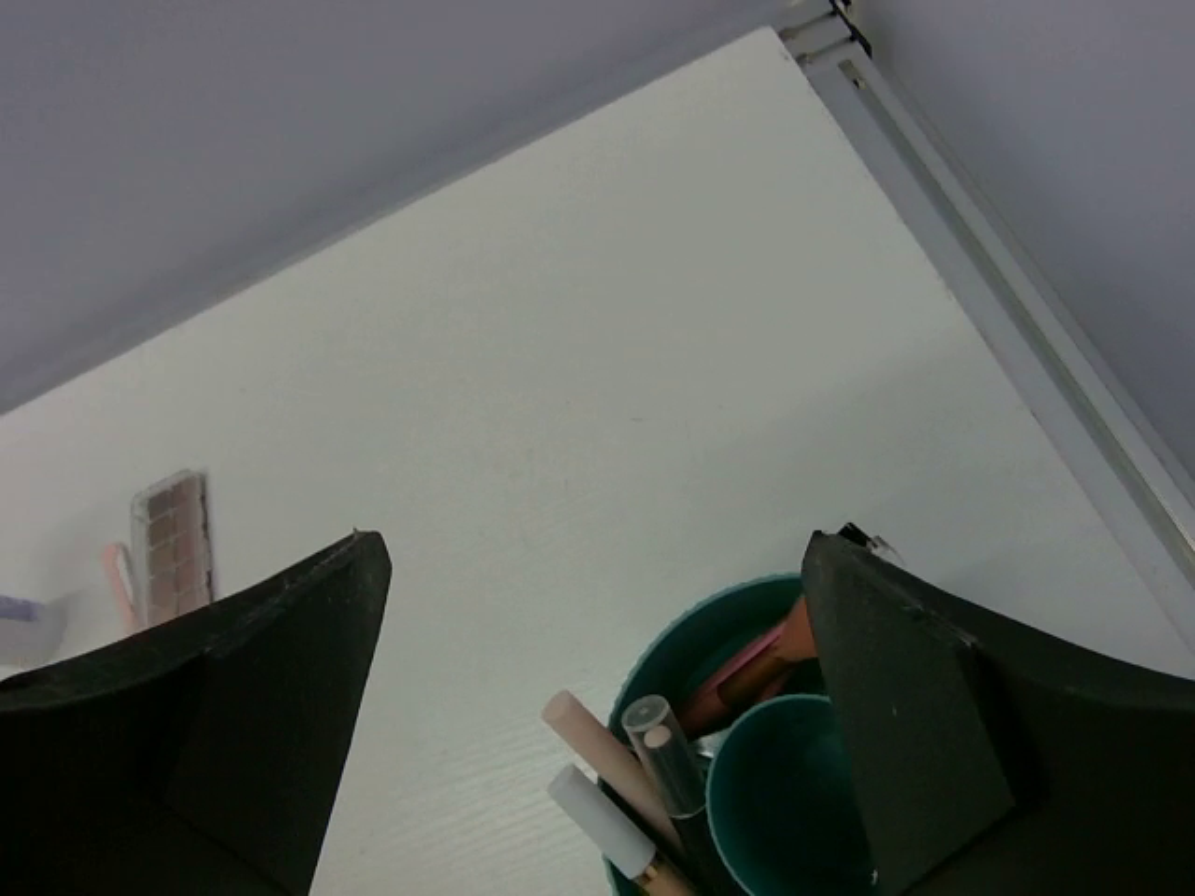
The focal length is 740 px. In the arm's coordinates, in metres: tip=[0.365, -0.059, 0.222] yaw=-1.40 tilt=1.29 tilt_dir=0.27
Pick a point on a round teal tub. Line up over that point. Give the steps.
Round teal tub: pixel (695, 644)
Spot straight below the gripper: (725, 657)
Gap right in the image ≈ -0.009 m
Gap up in the image ≈ 0.004 m
Image right, in the arm's axes = (cos(yaw), sin(yaw)) = (cos(-1.40), sin(-1.40)) = (0.170, -0.985)
Image up, in the arm's axes = (-sin(yaw), cos(yaw)) = (0.985, 0.170)
Move = gap right * image right + gap up * image up = -0.009 * (0.170, -0.985) + 0.004 * (0.985, 0.170) = (0.002, 0.010) m
Goal = tip + move = (0.365, -0.059) + (0.002, 0.010) = (0.367, -0.049) m
Distance to move = sqrt(0.002^2 + 0.010^2) = 0.010 m
Already lined up (within 0.02 m)? 0.010 < 0.02, so yes
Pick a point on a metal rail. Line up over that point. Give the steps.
Metal rail: pixel (1009, 299)
Spot straight below the gripper: (725, 657)
Gap right in the image ≈ 0.152 m
Gap up in the image ≈ 0.189 m
Image right, in the arm's axes = (cos(yaw), sin(yaw)) = (cos(-1.40), sin(-1.40)) = (0.170, -0.985)
Image up, in the arm's axes = (-sin(yaw), cos(yaw)) = (0.985, 0.170)
Move = gap right * image right + gap up * image up = 0.152 * (0.170, -0.985) + 0.189 * (0.985, 0.170) = (0.212, -0.118) m
Goal = tip + move = (0.365, -0.059) + (0.212, -0.118) = (0.577, -0.177) m
Distance to move = sqrt(0.212^2 + (-0.118)^2) = 0.243 m
Already lined up (within 0.02 m)? 0.243 >= 0.02, so no
